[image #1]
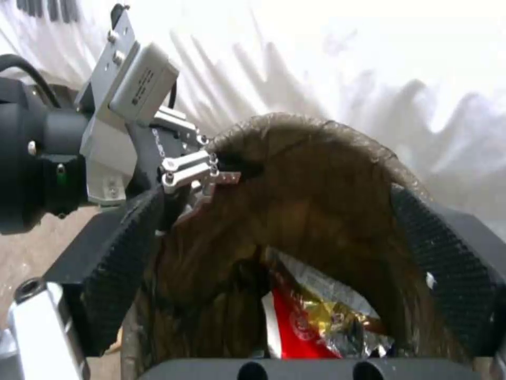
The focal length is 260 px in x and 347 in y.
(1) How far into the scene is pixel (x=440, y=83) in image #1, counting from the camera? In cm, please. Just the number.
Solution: 25.3
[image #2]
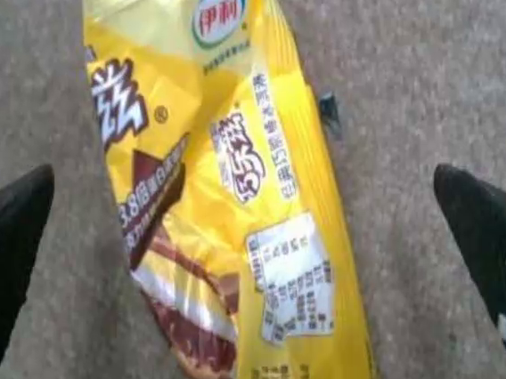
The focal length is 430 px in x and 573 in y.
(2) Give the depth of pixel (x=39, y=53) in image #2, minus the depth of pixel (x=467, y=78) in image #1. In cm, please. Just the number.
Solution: -7.9
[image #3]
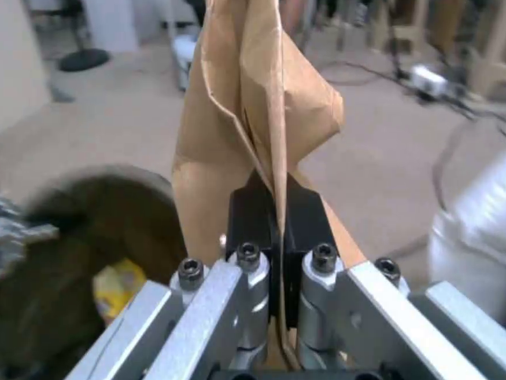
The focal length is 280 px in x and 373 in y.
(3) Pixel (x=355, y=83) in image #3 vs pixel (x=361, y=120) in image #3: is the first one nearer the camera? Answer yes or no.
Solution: no
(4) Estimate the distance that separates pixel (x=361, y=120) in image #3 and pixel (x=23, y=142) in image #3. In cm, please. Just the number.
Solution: 170.7
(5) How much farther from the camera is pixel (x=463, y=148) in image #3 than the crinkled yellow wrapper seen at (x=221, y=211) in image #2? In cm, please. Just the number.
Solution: 108.7
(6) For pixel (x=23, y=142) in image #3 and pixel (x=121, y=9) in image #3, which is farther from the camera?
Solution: pixel (x=121, y=9) in image #3
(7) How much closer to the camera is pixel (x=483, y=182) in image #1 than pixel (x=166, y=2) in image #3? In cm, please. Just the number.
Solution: 219.0
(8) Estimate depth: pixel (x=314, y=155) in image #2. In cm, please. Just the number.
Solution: 14.6
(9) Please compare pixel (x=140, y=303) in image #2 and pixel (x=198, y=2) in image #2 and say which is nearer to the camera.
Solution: pixel (x=198, y=2) in image #2
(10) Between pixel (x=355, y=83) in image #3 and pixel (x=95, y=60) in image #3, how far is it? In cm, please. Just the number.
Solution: 185.8
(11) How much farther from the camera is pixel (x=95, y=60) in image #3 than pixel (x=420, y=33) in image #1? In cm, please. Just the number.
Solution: 180.7
